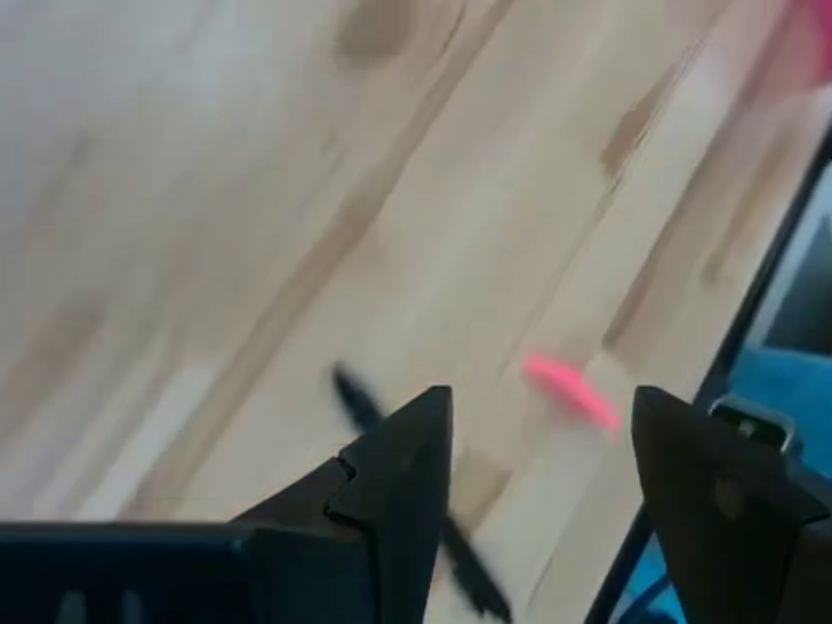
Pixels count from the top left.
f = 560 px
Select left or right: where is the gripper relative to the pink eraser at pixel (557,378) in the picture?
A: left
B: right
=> A
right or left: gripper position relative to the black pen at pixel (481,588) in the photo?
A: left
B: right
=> B
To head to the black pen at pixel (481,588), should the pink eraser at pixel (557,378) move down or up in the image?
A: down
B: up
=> A
